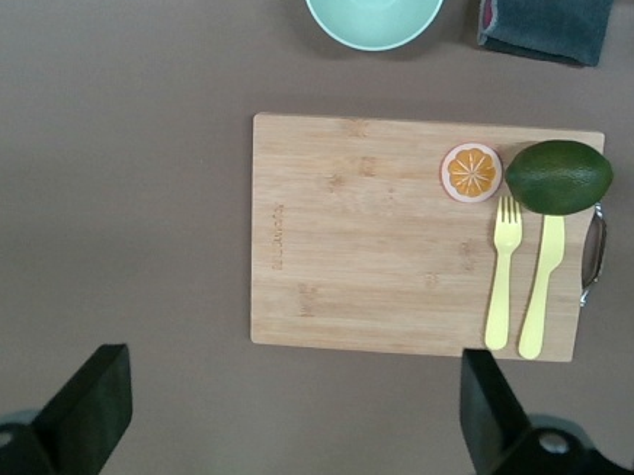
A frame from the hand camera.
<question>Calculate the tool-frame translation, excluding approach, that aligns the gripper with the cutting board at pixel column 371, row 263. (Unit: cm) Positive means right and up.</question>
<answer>[4.7, -9.0]</answer>
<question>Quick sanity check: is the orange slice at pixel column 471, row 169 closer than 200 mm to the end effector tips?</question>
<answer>no</answer>
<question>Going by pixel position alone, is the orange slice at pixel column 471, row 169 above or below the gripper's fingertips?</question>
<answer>above</answer>
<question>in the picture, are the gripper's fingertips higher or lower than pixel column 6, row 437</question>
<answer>higher</answer>
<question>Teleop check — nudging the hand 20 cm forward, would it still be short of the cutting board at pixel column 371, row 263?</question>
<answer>yes</answer>
